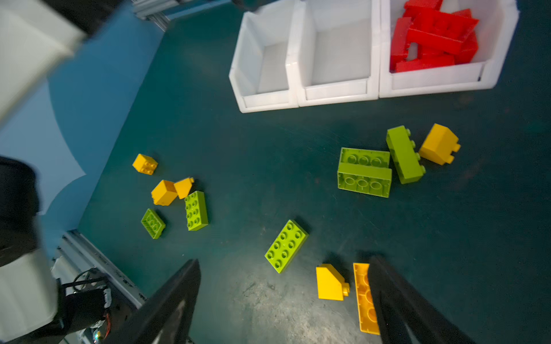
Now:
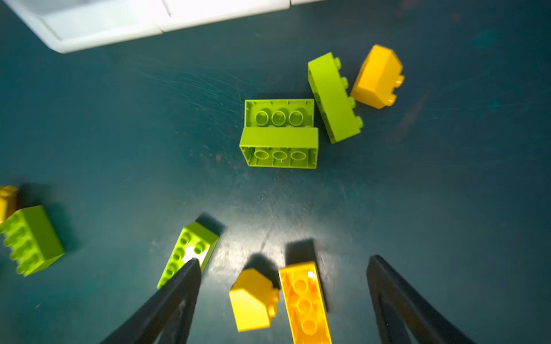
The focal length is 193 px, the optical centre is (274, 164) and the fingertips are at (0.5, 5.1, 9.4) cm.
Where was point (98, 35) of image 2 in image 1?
[265, 106]
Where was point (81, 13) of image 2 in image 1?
[262, 96]
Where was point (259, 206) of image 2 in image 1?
[341, 218]
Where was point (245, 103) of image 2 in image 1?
[341, 149]
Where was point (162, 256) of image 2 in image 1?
[268, 239]
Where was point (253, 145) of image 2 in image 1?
[345, 172]
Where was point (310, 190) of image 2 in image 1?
[381, 215]
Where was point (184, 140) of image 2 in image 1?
[296, 167]
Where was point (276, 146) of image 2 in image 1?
[361, 175]
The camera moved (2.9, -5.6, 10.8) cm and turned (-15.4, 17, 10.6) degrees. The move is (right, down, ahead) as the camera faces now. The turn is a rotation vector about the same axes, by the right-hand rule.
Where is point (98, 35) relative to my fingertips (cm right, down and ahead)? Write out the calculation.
Same point in image 1: (265, 106)
Lens distortion: small
With the camera's turn undone = (265, 106) rotated by (15.4, -17, -10.6) degrees = (181, 45)
Parallax in x = 181 - 98 = 83 px
Pixels from centre = 181 - 274 = -93 px
Depth = (focal length · move right - pixels from centre · move ahead) / parallax = (193 · 2.9 - (-93) · 10.8) / 83 = (559.7 - (-1004.4)) / 83 = 1564.1 / 83 = 18.8 cm
Right of the camera ≈ -17.3 cm
Down from the camera ≈ -11.8 cm
Offset = (right, down, depth) - fingertips = (-17.3, -11.8, 18.8) - (0.5, 5.1, 9.4) = (-17.8, -16.9, 9.4) cm
Between the fingers? no
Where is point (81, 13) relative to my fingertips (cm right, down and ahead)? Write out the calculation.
Same point in image 1: (262, 96)
Lens distortion: small
With the camera's turn undone = (262, 96) rotated by (15.4, -17, -10.6) degrees = (173, 31)
Parallax in x = 173 - 81 = 92 px
Pixels from centre = 173 - 274 = -101 px
Depth = (focal length · move right - pixels from centre · move ahead) / parallax = (193 · 2.9 - (-101) · 10.8) / 92 = (559.7 - (-1090.8)) / 92 = 1650.5 / 92 = 17.9 cm
Right of the camera ≈ -18.0 cm
Down from the camera ≈ -13.1 cm
Offset = (right, down, depth) - fingertips = (-18.0, -13.1, 17.9) - (0.5, 5.1, 9.4) = (-18.5, -18.2, 8.5) cm
Between the fingers? no
